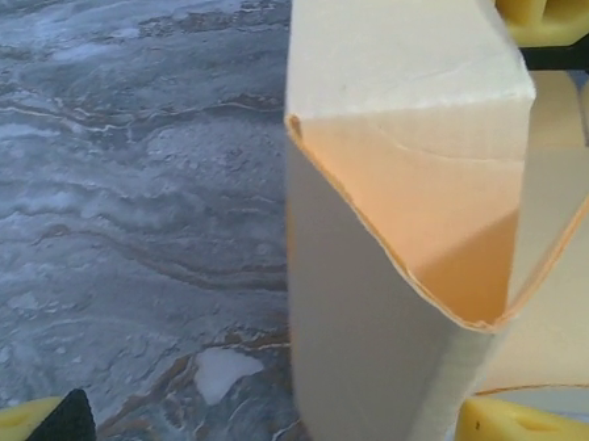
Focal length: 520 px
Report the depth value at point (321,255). about 9.2 cm
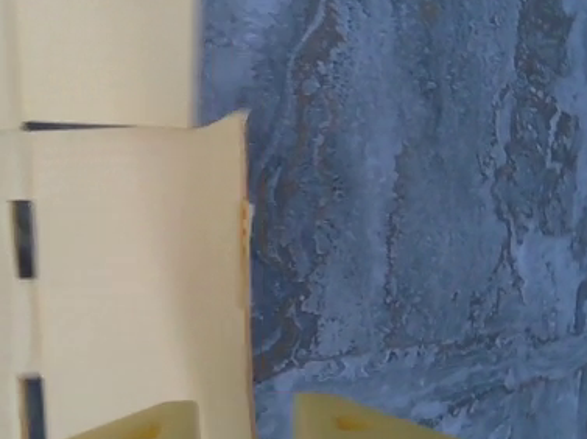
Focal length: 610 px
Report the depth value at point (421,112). about 21.1 cm
